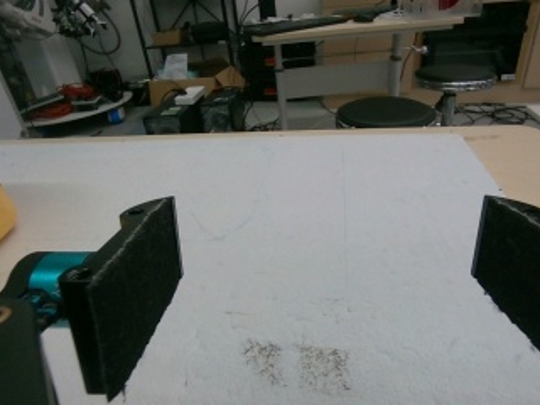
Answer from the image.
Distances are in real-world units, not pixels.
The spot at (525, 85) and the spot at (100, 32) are 325 cm apart.
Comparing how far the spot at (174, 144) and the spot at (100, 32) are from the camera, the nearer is the spot at (174, 144).
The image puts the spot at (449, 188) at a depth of 29 cm.
